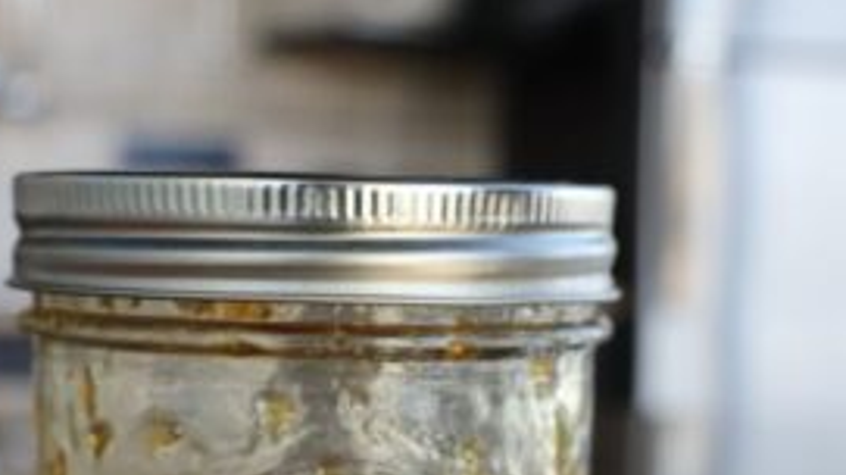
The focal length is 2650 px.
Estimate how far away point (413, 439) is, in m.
0.326
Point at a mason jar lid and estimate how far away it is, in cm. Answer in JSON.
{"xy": [313, 235], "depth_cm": 31.0}
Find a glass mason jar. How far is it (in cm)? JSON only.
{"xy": [329, 410], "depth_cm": 32.4}
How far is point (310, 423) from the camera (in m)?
0.324
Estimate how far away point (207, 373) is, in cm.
32.5
